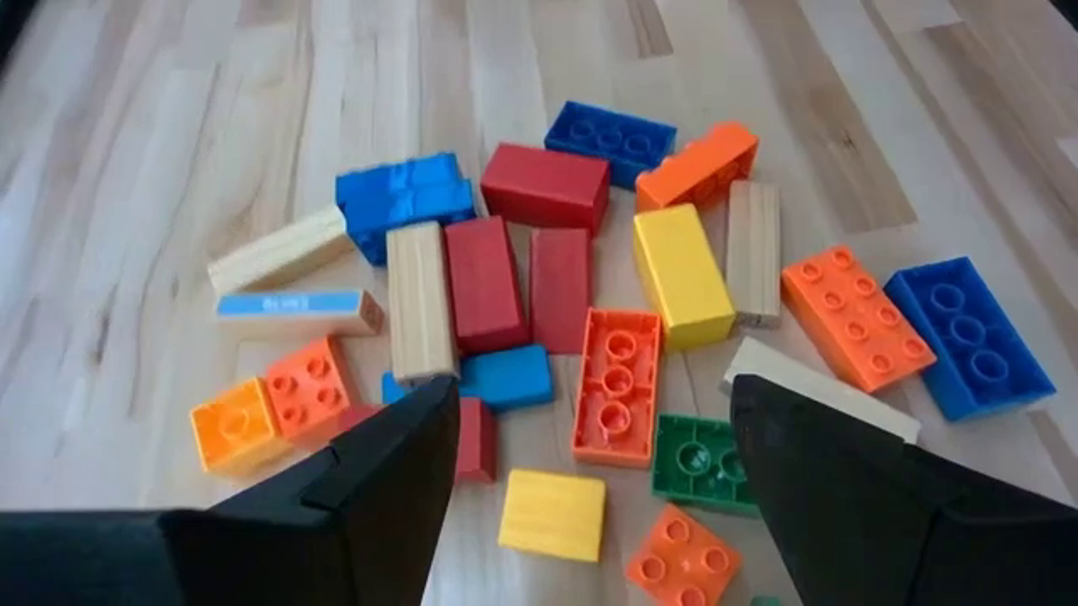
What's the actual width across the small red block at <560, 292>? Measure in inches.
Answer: 1.1
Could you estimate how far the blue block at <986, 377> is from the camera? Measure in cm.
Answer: 21.4
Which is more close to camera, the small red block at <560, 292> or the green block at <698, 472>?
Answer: green block
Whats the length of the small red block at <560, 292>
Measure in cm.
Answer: 5.9
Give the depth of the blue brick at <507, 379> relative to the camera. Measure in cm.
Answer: 24.2
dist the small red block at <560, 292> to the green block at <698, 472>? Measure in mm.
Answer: 101
